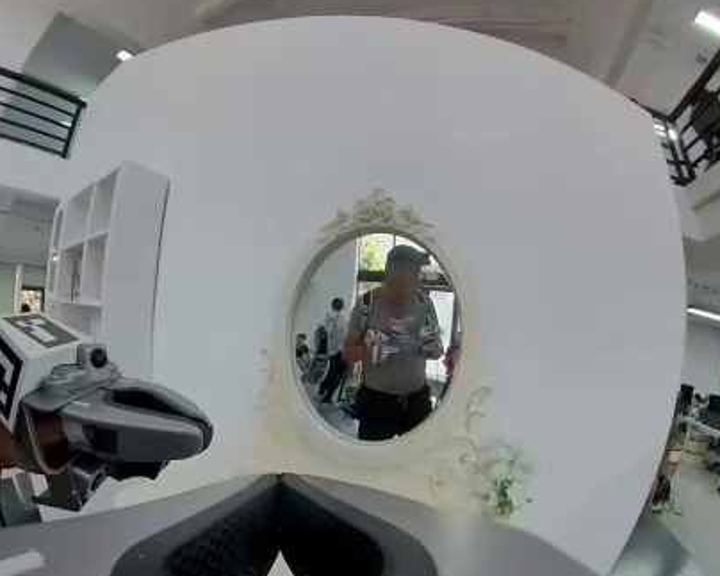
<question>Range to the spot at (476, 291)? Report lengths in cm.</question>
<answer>64.5</answer>
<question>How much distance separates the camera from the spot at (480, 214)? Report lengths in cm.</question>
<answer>67.5</answer>
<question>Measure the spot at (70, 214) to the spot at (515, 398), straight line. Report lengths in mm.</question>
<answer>2173</answer>
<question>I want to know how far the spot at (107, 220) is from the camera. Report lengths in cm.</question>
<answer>88.0</answer>
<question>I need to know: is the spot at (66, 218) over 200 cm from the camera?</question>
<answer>No.</answer>
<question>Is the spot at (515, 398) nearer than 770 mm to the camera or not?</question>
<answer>Yes.</answer>
